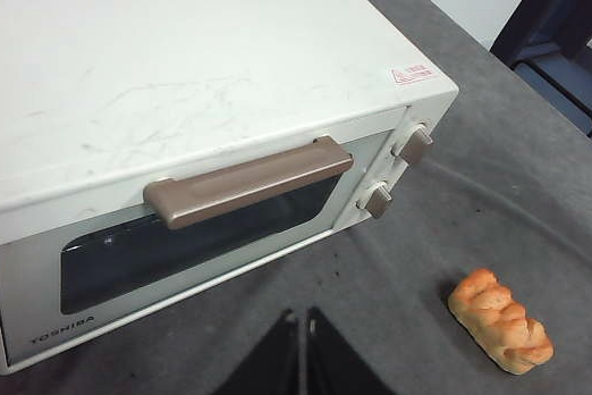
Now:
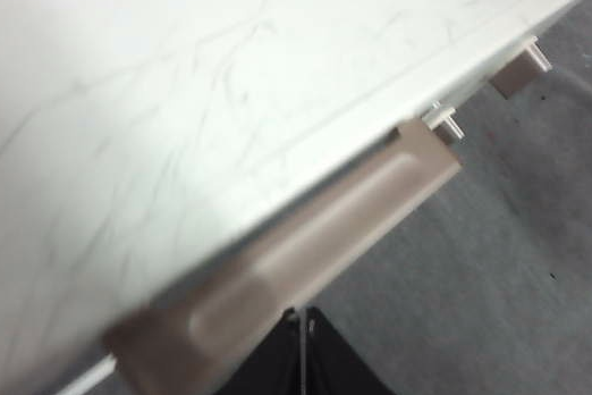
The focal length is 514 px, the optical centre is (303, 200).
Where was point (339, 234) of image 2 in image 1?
[274, 172]
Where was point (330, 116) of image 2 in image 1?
[274, 116]
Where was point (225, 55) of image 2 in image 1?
[222, 85]
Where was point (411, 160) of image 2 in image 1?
[321, 151]
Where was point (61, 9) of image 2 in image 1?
[148, 59]
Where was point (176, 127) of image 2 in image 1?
[194, 107]
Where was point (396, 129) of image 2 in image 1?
[316, 139]
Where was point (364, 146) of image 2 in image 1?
[292, 134]
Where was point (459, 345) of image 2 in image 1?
[401, 373]
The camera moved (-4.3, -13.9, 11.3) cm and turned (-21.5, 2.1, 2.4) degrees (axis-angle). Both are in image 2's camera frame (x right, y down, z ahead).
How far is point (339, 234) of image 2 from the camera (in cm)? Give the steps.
In image 1: (274, 172)
Lens distortion: small
Corrected for the turn = (274, 172) rotated by (21.5, -2.1, -2.4) degrees = (245, -34)
Disparity in y = -34 - 234 = -268 px
Pixels from centre = -34 - 200 = -234 px
Depth = (focal length × move down - pixels from centre × move ahead) / disparity = (514 × (-13.9) - (-234) × 11.3) / (-268) = (-7144.6 - (-2644.2)) / (-268) = -4500.4 / (-268) = 16.8 cm
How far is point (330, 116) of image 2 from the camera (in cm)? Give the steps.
In image 1: (274, 116)
Lens distortion: small
Corrected for the turn = (274, 116) rotated by (21.5, -2.1, -2.4) degrees = (241, -105)
Disparity in y = -105 - 116 = -221 px
Pixels from centre = -105 - 200 = -305 px
Depth = (focal length × move down - pixels from centre × move ahead) / disparity = (514 × (-13.9) - (-305) × 11.3) / (-221) = (-7144.6 - (-3446.5)) / (-221) = -3698.1 / (-221) = 16.7 cm
